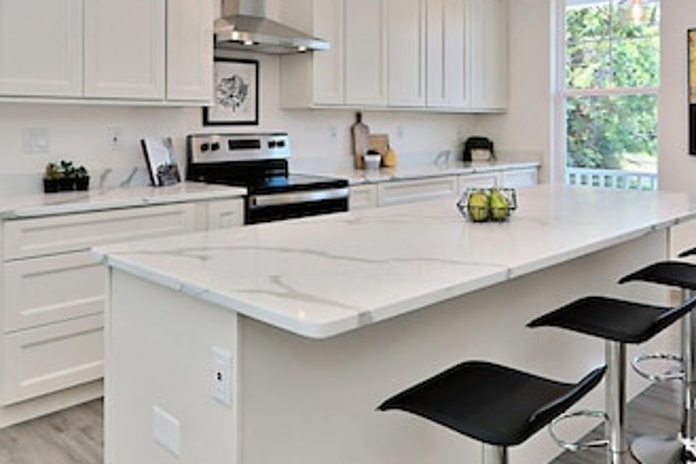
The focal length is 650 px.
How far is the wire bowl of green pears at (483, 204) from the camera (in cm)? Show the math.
Endpoints: (457, 205), (516, 203)
Real size: about 22.3 cm
Apparent size = sqrt((516 - 457)^2 + (205 - 203)^2) = 59 px
Depth = focal length * real size / apparent size = 650 * 22.3 / 59 = 245.7 cm
